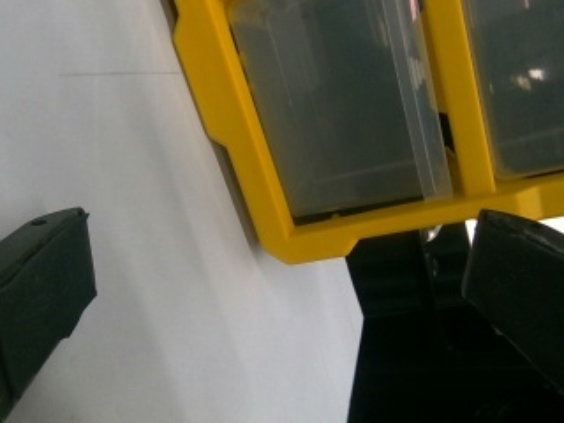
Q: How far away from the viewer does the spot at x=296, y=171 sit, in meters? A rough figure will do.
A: It's about 0.20 meters away.
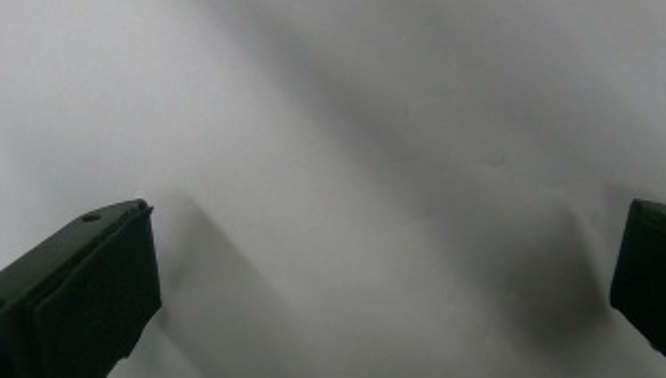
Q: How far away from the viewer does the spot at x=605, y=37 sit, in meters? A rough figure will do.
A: It's about 0.10 meters away.
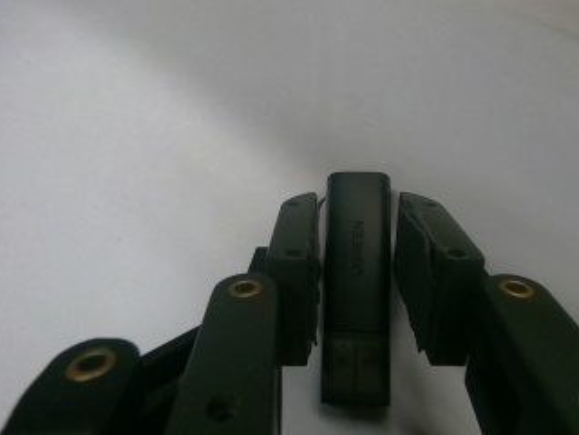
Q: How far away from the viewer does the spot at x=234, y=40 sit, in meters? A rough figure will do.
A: It's about 0.16 meters away.
